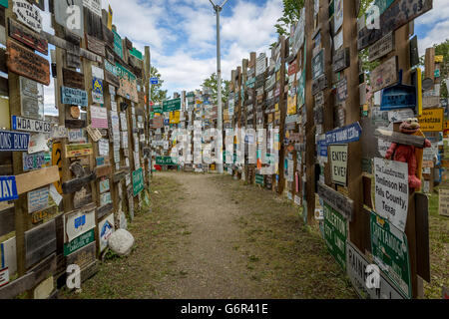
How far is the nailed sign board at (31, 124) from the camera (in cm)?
240.6
